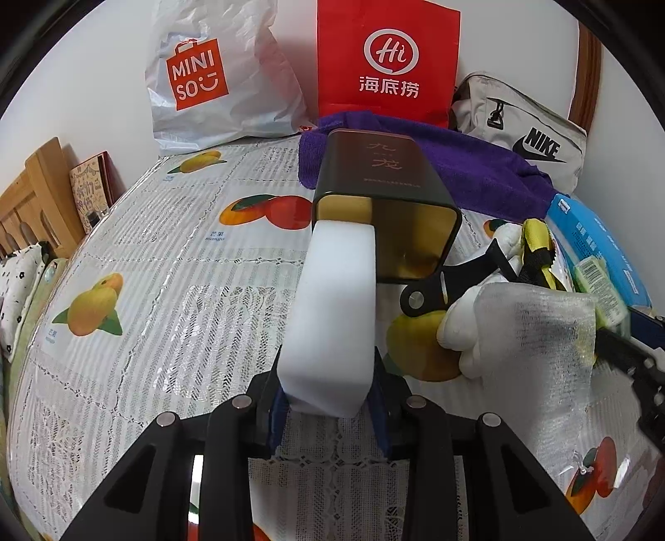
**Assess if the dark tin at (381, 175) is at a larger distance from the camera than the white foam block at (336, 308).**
Yes.

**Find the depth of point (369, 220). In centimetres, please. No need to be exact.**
I'd say 13 cm.

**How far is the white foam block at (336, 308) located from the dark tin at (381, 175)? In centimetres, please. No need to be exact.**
Somewhere around 8 cm.

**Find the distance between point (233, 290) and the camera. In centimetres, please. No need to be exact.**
Point (233, 290) sits about 15 cm away.

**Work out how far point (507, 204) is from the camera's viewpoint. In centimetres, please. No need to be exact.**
Looks like 21 cm.

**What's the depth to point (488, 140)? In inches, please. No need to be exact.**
13 in, roughly.

